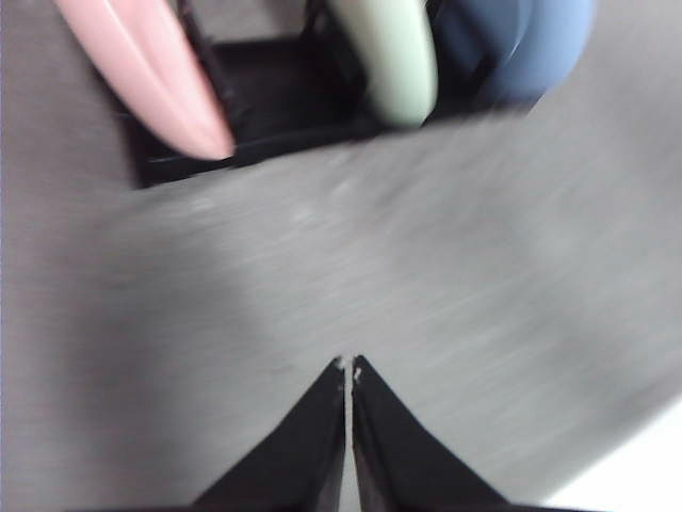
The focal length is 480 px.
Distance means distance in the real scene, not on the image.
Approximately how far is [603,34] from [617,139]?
0.176 metres

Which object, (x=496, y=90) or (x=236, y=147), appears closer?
(x=236, y=147)

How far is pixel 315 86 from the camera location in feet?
1.428

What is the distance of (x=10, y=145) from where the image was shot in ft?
1.124

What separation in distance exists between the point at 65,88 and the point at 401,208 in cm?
28.0

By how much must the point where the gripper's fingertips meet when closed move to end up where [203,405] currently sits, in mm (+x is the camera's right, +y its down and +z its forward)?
(-92, 64, 180)

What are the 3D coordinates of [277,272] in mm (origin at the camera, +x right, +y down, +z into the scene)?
(-53, 12, 356)

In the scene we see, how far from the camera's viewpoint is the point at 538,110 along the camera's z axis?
0.517 meters

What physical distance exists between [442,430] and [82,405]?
230 mm

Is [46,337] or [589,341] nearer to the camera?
[46,337]

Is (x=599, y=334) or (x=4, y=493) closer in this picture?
(x=4, y=493)

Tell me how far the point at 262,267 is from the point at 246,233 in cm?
3.0

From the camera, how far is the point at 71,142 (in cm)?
35.7

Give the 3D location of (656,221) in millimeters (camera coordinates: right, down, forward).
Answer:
(307, -35, 485)

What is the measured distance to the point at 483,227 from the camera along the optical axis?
425mm

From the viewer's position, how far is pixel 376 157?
430 millimetres

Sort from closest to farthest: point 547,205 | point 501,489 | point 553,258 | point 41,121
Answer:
point 501,489
point 41,121
point 553,258
point 547,205

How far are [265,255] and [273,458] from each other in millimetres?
287

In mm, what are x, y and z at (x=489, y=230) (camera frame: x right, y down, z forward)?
(123, -22, 425)

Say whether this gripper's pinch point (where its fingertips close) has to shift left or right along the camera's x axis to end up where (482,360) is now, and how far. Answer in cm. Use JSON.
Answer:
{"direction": "right", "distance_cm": 10.0}

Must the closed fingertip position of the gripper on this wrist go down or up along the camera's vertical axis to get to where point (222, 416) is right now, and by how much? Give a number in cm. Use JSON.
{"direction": "down", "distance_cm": 7.1}

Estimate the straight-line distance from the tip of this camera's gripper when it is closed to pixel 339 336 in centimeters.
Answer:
22.5

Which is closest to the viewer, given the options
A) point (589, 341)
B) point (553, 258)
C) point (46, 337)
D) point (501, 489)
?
point (46, 337)

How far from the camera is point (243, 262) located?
35.2cm

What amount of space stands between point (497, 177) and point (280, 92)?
0.213 meters

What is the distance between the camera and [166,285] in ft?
1.083

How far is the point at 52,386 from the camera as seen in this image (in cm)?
28.7
